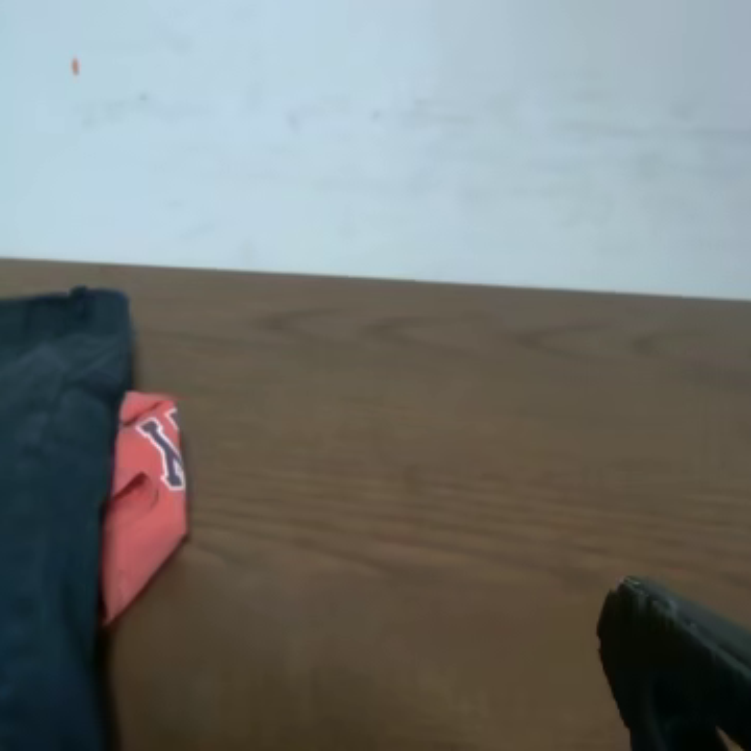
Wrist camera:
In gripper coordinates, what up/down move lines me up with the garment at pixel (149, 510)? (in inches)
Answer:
Down: 4.7 inches
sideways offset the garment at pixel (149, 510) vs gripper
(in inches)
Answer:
Left: 2.5 inches
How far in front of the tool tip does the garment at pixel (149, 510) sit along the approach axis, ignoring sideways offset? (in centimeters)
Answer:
Approx. 18.0 centimeters
